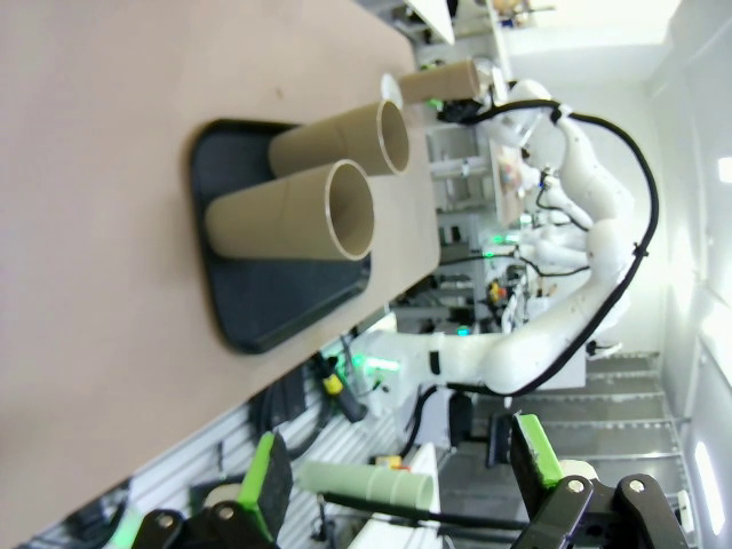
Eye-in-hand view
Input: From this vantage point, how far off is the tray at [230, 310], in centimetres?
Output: Its depth is about 43.2 centimetres.
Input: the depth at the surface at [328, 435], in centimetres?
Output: Close to 85.2 centimetres.
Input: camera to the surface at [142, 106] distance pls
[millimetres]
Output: That's 328 millimetres.
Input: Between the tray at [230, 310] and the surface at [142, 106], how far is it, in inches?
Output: I get 9.1 inches.
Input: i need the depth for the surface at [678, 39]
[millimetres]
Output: That's 2564 millimetres.
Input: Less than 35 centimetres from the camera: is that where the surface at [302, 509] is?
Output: no
